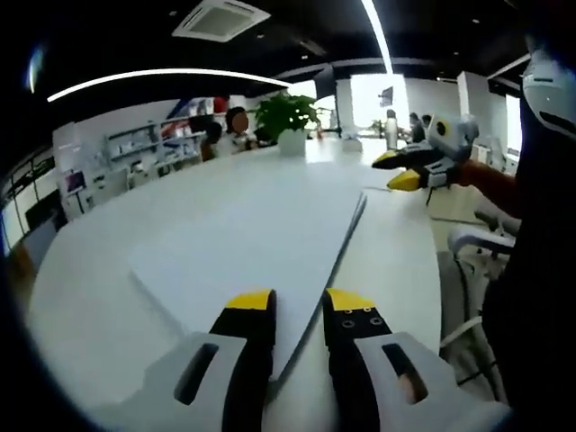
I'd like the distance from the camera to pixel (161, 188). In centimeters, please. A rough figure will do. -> 57 cm
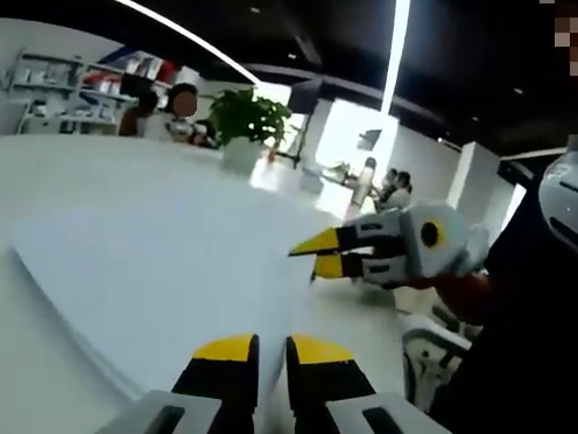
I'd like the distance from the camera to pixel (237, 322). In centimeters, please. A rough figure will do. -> 15 cm
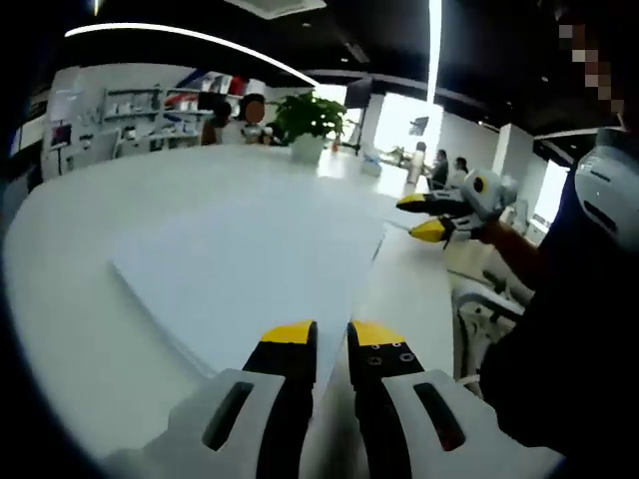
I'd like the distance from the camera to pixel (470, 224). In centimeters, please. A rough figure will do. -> 26 cm
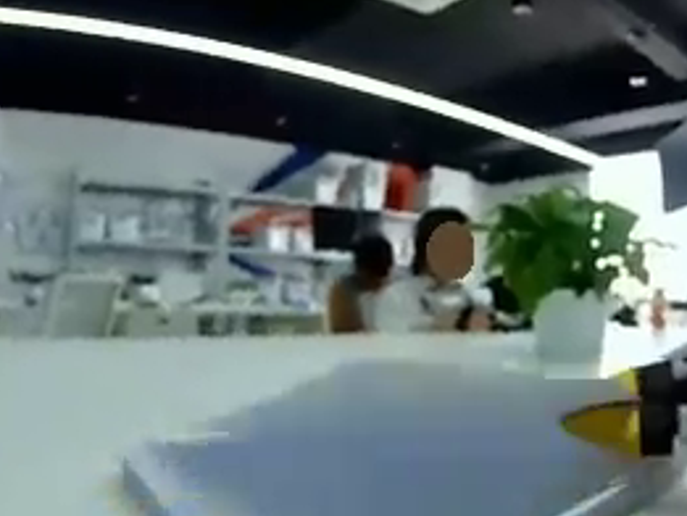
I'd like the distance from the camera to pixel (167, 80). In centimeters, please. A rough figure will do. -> 482 cm
